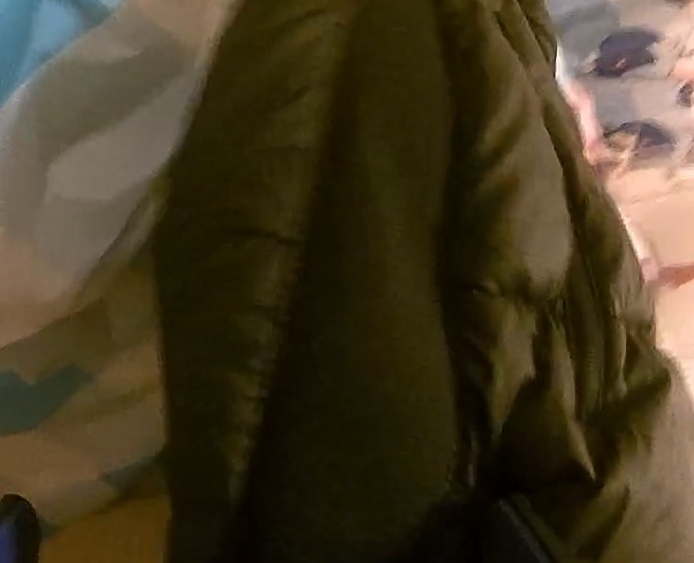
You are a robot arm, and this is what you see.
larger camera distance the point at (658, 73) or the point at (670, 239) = point at (670, 239)
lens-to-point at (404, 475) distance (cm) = 11
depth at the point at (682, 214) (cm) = 202
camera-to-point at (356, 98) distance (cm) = 12
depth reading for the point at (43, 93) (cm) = 11
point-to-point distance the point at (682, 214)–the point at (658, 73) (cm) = 71
